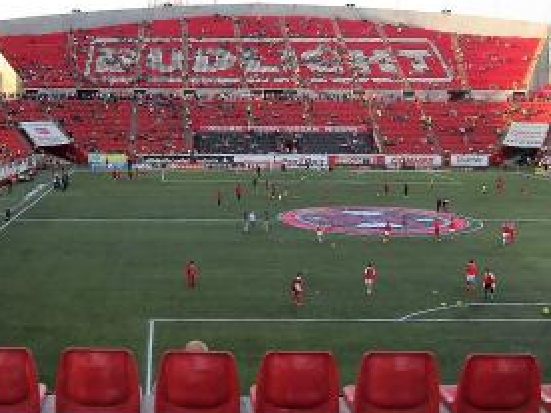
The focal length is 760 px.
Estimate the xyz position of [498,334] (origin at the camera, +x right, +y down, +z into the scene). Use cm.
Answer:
(622, 355, 2338)

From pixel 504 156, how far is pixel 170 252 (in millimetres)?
52517

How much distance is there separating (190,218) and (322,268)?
1308 cm

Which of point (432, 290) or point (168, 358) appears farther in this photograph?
point (432, 290)

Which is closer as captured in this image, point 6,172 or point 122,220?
point 122,220

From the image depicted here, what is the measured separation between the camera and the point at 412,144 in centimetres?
7818

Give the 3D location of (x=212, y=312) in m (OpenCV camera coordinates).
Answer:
(-2.04, 3.32, 24.49)

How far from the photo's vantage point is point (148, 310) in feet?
80.4

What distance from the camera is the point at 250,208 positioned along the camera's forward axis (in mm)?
46270

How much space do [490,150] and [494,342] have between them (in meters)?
58.4

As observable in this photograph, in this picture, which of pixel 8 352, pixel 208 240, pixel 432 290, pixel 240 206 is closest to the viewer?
pixel 8 352

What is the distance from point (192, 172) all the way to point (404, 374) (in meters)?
58.7

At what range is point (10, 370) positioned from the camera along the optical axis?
754 cm

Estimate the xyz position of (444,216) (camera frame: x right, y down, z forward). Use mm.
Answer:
(9434, 434, 45408)

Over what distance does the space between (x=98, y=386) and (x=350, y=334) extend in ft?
51.3

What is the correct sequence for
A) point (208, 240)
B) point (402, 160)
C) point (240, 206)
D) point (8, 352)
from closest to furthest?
point (8, 352) → point (208, 240) → point (240, 206) → point (402, 160)

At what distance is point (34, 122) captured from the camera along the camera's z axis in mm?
72419

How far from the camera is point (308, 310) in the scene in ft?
82.1

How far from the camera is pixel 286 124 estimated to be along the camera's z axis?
79917 millimetres

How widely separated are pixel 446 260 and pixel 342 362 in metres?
14.4

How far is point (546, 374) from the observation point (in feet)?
64.9

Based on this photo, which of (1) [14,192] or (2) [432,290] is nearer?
(2) [432,290]

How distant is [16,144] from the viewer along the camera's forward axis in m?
65.9
